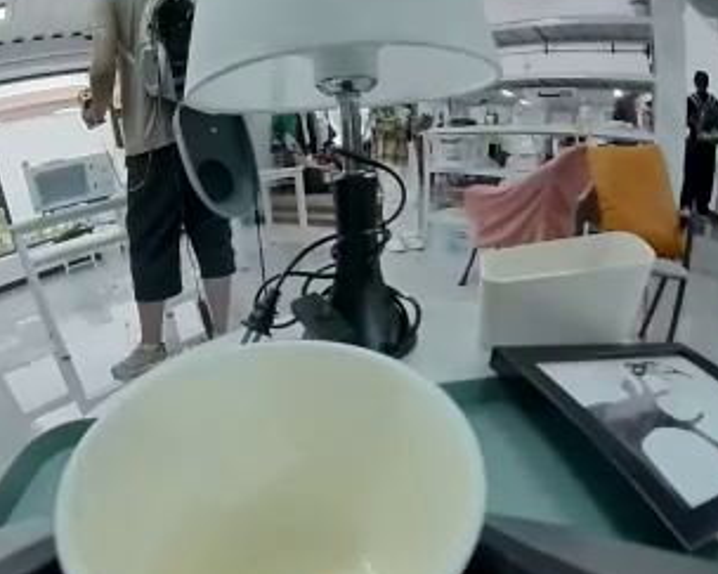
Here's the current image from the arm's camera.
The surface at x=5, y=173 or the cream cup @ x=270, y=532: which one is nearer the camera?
cream cup @ x=270, y=532
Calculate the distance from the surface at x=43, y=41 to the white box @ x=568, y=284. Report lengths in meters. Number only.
5.05
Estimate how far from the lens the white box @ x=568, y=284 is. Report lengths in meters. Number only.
0.25
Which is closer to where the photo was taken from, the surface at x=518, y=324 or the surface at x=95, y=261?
surface at x=518, y=324
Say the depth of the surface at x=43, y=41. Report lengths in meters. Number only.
2.62
